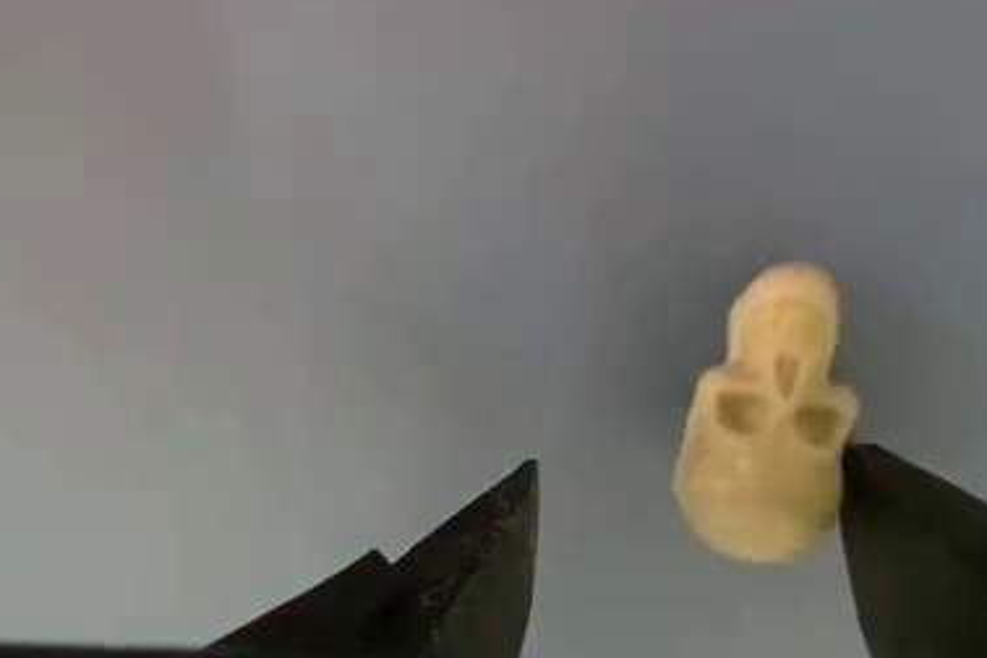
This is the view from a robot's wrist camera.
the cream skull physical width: 19 mm
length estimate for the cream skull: 36 mm
